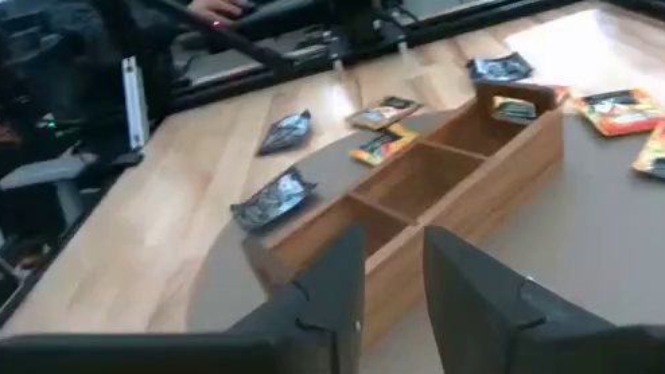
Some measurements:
- What distance is the point at (273, 327) from the camera at?
- 60mm.
- Which has the larger depth value, the point at (183, 51) or the point at (582, 15)?
- The point at (183, 51).
- What is the depth value of the point at (452, 284)?
- 85mm.
- Is it the point at (146, 261) or the point at (514, 20) that's farther from the camera?
- The point at (514, 20).
